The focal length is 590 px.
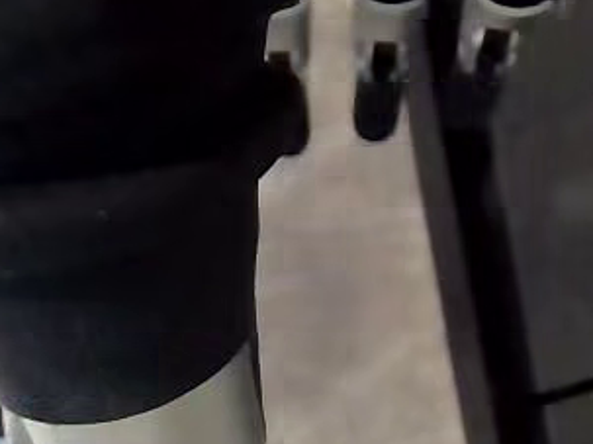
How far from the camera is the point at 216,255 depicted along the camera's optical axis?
0.063 m

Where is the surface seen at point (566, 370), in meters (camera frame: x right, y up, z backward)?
(0.130, -0.072, -0.276)

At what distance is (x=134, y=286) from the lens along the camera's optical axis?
2.35 inches

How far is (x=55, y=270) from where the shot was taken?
0.185ft

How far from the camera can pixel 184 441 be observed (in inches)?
2.83

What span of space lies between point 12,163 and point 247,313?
3.2cm

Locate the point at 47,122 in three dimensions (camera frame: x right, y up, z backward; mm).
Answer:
(-21, 8, -50)

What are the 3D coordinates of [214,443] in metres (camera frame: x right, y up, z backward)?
(-0.010, -0.028, -0.075)

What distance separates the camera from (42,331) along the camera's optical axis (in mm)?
62

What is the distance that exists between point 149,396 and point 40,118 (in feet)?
0.111

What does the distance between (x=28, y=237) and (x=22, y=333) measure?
14mm

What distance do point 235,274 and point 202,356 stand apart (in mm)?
10

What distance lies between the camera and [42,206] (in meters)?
0.053

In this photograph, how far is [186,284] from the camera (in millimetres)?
62

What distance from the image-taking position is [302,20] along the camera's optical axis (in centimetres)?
14.8

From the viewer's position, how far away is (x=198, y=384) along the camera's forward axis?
0.230ft

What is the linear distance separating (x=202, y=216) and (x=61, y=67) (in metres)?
0.019
